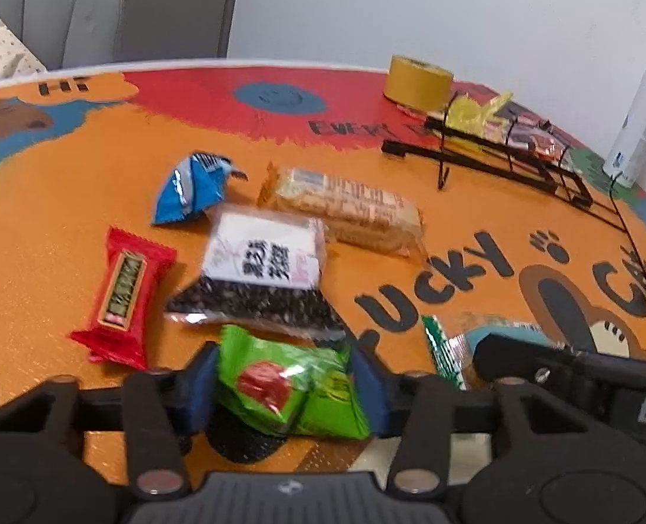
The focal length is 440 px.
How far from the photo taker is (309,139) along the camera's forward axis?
0.353 meters

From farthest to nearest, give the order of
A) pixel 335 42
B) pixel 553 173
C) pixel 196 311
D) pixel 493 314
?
1. pixel 335 42
2. pixel 553 173
3. pixel 493 314
4. pixel 196 311

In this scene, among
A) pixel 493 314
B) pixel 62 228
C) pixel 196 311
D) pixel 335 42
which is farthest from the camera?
pixel 335 42

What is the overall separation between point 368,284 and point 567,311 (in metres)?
0.143

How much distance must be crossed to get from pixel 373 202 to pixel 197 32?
1.840 metres

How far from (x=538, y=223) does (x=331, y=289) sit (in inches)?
8.79

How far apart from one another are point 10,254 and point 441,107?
46.8 centimetres

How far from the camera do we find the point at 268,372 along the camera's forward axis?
5.37 inches

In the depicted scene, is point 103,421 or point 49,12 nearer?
point 103,421

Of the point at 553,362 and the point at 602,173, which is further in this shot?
the point at 602,173

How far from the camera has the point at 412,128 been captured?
43.5 cm

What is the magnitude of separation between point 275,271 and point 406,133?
29.5 cm

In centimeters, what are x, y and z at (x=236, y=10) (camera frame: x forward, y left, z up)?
(166.5, 35.9, 109.5)

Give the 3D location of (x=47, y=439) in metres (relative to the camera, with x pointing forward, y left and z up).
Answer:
(0.065, 0.050, -0.034)

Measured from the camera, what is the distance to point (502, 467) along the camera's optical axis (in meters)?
0.062

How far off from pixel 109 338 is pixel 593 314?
0.960 ft

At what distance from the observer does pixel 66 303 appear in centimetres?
17.1

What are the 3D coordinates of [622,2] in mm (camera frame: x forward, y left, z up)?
(526, -530, 439)

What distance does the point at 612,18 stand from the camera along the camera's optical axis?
55.5 centimetres

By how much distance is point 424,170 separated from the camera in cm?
36.0

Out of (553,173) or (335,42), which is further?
(335,42)

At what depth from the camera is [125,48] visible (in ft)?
5.121

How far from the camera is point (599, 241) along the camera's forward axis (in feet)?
1.176
